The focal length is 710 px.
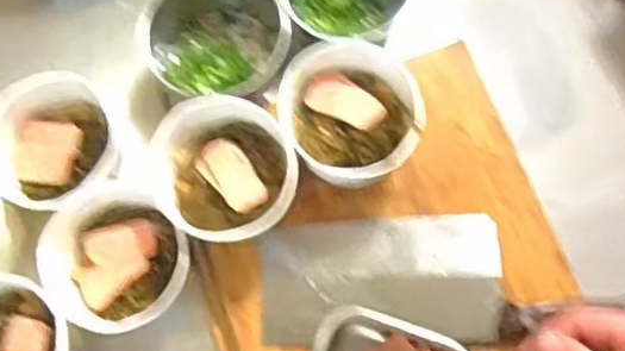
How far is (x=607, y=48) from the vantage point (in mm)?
1570

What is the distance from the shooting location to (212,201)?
631mm

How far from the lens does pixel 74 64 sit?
744mm

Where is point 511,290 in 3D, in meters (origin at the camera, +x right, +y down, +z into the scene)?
(0.174, 0.099, 0.634)

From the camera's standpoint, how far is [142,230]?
2.087ft

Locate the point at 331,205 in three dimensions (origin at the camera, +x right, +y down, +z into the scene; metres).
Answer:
(0.017, 0.026, 0.663)

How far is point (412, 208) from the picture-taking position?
0.658m

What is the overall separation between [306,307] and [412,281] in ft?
0.317

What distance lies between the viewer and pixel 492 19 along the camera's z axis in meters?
1.675

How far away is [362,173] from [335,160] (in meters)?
0.033

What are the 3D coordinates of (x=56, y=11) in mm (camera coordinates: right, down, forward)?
(-276, -178, 749)

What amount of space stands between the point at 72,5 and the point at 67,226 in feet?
0.871

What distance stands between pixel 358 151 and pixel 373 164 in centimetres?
2.4

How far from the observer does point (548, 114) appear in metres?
1.653

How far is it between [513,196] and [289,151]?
0.216 meters

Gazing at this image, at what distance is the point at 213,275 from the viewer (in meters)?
0.657

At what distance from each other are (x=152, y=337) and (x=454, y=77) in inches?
14.61

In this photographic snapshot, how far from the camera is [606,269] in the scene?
1.620 m
